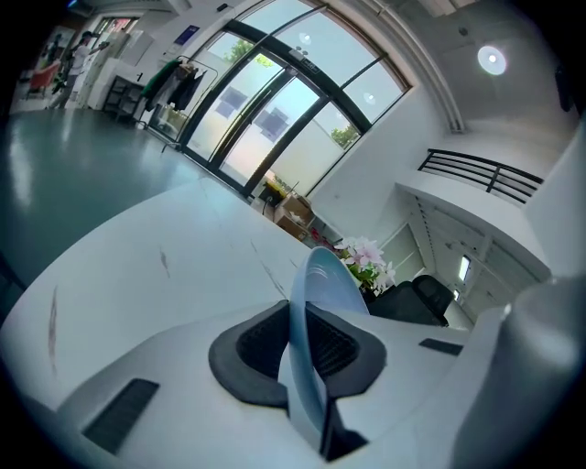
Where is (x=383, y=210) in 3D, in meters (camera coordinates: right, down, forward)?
(1.984, -0.524, 2.731)

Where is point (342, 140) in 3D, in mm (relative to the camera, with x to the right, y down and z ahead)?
(949, -1798, 2284)

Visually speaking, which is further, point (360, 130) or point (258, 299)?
point (360, 130)

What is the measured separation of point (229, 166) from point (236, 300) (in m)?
2.710

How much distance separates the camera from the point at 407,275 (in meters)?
4.145

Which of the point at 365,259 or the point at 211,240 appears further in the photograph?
the point at 365,259

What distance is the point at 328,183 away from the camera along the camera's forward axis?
236.6cm

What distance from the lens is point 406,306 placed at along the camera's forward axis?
71.8 centimetres

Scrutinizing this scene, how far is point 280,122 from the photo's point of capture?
201.0 cm

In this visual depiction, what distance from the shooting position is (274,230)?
0.439 metres

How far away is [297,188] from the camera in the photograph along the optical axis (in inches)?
103.30

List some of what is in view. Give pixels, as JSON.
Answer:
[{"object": "plate", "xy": [331, 280]}]

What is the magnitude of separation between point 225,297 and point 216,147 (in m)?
2.780

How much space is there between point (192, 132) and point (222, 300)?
3.043m

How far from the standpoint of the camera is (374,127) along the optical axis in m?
2.001

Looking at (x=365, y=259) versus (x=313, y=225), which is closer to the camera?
(x=365, y=259)

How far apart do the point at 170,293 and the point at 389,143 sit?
3330 millimetres

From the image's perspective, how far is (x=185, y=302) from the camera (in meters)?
0.123
